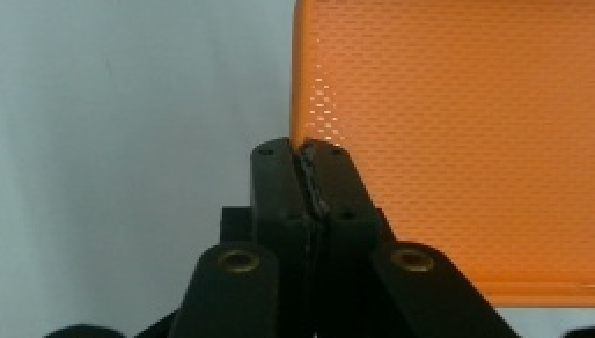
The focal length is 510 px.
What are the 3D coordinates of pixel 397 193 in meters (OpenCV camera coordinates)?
(0.019, 0.005, 0.101)

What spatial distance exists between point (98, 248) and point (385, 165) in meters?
0.11

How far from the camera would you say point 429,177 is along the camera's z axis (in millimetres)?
101

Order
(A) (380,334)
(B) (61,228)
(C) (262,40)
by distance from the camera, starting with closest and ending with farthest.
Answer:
(A) (380,334), (B) (61,228), (C) (262,40)

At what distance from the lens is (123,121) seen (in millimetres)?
177

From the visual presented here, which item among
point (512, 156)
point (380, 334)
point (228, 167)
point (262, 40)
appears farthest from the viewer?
point (262, 40)

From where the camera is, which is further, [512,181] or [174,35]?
[174,35]

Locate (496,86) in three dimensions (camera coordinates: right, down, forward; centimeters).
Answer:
(3.8, -1.6, 10.0)

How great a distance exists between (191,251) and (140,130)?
1.87 inches

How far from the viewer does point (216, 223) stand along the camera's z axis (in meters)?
0.19

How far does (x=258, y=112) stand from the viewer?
0.21 meters

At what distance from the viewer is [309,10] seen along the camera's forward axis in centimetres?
8.6

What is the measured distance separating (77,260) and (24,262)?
0.02m

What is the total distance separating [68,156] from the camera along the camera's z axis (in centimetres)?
16.4

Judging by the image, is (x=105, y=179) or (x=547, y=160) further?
(x=105, y=179)

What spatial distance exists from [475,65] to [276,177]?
0.05m

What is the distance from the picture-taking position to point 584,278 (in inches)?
4.22

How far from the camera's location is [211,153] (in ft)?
0.64

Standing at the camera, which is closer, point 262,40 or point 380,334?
point 380,334

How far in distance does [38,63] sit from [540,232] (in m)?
0.16

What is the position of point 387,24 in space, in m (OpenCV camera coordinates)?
(0.017, -0.027, 0.095)

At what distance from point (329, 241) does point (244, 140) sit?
136 mm

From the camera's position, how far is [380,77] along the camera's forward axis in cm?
9.7
